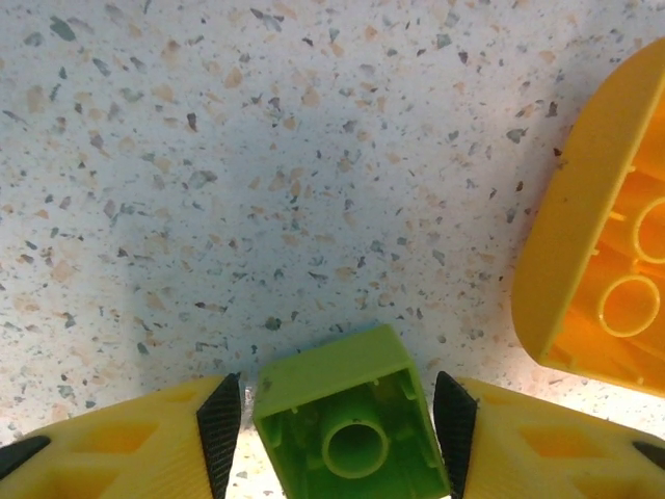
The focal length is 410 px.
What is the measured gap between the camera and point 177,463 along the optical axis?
6.0cm

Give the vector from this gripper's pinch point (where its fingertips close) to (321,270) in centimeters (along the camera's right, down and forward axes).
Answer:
(-0.4, -2.9, 0.1)

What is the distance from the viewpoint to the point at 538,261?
8.6 cm

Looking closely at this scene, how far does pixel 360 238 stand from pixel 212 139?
39 millimetres

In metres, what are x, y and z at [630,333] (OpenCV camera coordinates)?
(0.060, 0.017, 0.080)

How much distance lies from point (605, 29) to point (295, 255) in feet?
0.279

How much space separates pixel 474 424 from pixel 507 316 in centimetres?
4.0

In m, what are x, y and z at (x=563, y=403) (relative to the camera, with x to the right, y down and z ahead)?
(0.062, 0.041, 0.107)

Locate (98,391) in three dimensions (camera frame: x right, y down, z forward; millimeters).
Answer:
(-55, 34, 95)

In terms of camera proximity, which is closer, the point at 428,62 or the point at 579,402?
the point at 428,62

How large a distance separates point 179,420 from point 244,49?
0.236 feet

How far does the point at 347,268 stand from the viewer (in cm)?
9.4

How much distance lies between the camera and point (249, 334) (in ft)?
0.312

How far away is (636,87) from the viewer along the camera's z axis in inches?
2.89

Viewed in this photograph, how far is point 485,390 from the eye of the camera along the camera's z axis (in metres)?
0.080

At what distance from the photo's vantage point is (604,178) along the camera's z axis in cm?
7.5

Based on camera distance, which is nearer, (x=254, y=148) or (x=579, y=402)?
(x=254, y=148)

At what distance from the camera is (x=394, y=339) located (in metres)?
0.085

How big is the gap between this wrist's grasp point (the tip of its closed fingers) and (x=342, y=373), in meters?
0.018

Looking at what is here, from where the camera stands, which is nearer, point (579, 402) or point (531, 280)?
point (531, 280)

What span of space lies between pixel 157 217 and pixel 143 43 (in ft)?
0.116

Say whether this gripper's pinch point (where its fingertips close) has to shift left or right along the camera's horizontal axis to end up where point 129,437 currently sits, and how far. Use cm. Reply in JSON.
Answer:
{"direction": "left", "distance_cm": 3.7}

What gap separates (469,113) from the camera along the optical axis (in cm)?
9.0

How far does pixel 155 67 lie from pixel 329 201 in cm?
4.5
